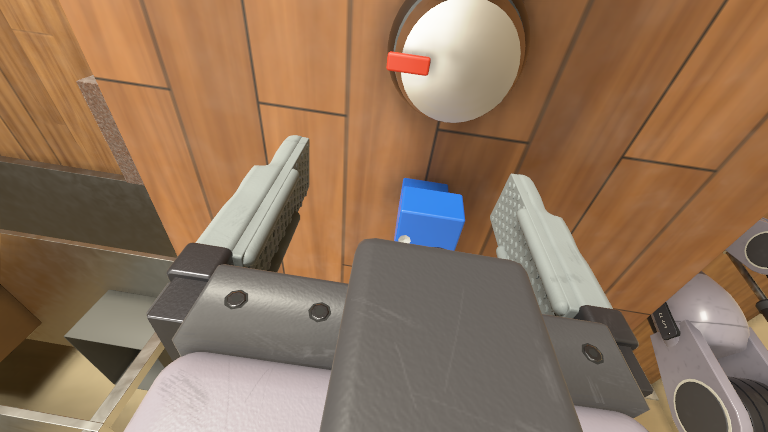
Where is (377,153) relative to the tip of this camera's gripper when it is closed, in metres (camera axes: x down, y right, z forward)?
(-0.048, -0.018, 0.179)

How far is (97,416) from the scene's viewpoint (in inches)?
28.61

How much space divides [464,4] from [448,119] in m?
0.077

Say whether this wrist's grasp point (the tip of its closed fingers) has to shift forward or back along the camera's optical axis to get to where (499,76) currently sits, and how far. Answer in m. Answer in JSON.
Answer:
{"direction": "forward", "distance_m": 0.072}

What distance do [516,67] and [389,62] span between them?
9.0cm

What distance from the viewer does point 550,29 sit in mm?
249

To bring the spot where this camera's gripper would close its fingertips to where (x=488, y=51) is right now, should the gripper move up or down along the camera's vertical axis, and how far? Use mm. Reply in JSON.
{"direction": "up", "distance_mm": 95}

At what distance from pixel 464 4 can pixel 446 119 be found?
7.7 cm

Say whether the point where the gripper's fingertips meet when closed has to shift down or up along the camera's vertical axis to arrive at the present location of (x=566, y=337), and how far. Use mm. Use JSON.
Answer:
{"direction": "down", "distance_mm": 46}

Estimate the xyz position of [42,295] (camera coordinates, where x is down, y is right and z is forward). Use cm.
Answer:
(33.5, -143.8, 133.7)

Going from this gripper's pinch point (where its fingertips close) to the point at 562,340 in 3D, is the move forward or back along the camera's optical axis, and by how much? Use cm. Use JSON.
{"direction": "back", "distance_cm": 8.5}

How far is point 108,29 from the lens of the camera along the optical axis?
0.948 feet

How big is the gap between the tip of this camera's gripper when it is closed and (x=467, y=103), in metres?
0.122

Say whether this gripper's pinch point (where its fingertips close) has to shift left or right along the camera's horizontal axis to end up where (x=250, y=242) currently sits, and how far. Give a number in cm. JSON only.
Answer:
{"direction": "left", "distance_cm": 5.0}

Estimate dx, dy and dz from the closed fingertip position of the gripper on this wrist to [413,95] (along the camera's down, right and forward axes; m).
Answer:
(-0.075, 0.012, 0.089)

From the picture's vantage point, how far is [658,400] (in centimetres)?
188.4

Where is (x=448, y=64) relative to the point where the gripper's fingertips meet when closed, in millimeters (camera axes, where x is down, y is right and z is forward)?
(-90, 35, 69)

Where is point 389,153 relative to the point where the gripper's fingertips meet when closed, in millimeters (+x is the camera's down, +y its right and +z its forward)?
(-48, -5, 177)

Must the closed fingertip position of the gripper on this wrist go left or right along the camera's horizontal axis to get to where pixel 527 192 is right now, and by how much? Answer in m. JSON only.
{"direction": "right", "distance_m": 0.051}

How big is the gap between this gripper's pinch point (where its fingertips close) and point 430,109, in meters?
0.118
